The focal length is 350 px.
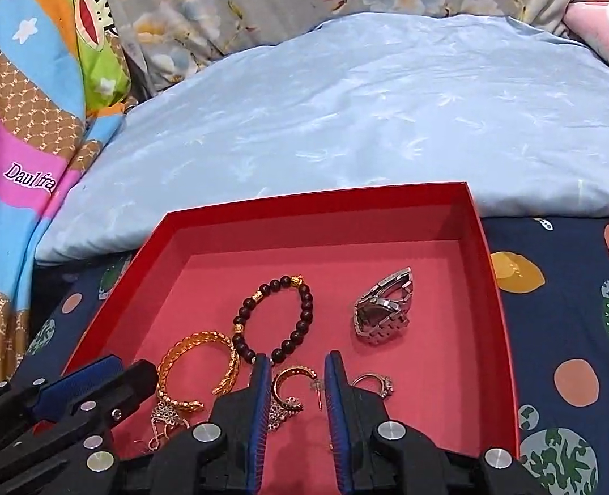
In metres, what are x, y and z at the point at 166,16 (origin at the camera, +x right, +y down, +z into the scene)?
(-0.408, -0.710, 0.837)

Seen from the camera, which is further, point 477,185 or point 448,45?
point 448,45

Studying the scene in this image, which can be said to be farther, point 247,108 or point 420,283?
point 247,108

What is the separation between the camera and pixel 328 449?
15.6 centimetres

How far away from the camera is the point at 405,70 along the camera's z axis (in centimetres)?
52.0

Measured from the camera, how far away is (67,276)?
1.245 ft

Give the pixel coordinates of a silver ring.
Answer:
(373, 384)

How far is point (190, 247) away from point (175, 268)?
2.3 cm

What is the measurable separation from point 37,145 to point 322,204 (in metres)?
0.558

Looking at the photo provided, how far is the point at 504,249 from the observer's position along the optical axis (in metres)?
0.223

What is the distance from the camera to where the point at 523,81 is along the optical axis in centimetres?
42.1

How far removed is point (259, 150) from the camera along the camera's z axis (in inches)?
14.58

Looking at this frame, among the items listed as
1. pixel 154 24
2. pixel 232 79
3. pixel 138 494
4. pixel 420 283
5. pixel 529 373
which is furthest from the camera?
pixel 154 24

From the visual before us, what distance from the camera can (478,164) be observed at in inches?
10.30

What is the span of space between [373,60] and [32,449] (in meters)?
0.715

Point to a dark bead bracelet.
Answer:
(276, 315)

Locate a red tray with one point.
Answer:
[494,295]

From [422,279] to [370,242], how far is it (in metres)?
0.053

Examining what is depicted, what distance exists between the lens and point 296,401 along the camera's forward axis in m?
0.182

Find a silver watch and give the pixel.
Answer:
(384,309)

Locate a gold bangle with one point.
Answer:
[200,358]

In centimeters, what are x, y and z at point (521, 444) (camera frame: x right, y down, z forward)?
(10.7, 9.3, 12.7)
